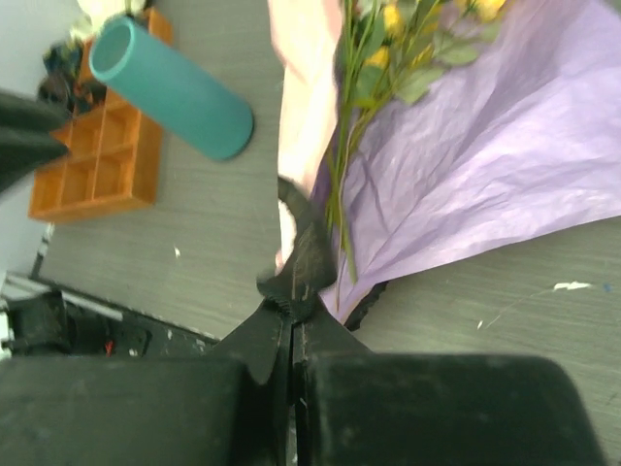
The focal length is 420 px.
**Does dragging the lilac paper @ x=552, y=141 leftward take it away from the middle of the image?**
No.

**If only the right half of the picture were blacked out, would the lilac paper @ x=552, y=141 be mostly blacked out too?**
Yes.

